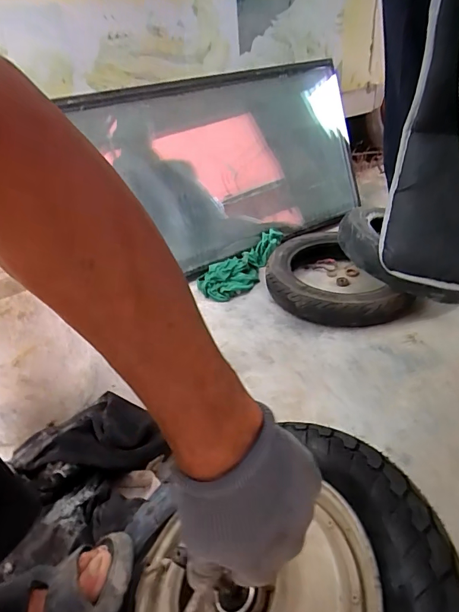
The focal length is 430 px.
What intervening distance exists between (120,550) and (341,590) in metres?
0.231

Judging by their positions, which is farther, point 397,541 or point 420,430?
point 420,430

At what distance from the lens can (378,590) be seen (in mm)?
342

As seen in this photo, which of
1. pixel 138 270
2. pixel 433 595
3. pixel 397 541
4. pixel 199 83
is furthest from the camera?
pixel 199 83

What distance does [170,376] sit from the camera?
23.0 centimetres

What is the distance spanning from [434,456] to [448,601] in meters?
0.402

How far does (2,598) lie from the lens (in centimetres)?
44.2

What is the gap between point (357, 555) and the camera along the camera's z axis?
1.280 ft

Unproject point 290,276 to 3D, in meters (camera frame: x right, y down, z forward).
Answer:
(0.146, -0.071, 1.029)

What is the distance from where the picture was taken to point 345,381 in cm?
82.4

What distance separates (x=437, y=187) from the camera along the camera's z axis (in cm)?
69.3

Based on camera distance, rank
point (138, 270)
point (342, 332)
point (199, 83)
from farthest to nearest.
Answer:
point (199, 83) > point (342, 332) > point (138, 270)

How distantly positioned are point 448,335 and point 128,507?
2.427 ft

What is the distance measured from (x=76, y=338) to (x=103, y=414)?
137 mm

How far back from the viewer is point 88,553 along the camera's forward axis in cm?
47.9

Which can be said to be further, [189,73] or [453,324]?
[189,73]

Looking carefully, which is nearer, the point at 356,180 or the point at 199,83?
the point at 199,83

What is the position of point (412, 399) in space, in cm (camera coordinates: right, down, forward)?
(33.7, 17.3, 78.4)

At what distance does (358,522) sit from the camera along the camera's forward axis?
39.1 cm

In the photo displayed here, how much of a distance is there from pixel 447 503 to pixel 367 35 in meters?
1.443

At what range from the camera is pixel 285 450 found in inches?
10.76

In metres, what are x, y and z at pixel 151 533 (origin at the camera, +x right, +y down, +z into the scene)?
(-0.094, 0.274, 0.507)

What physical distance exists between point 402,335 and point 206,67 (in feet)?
2.778
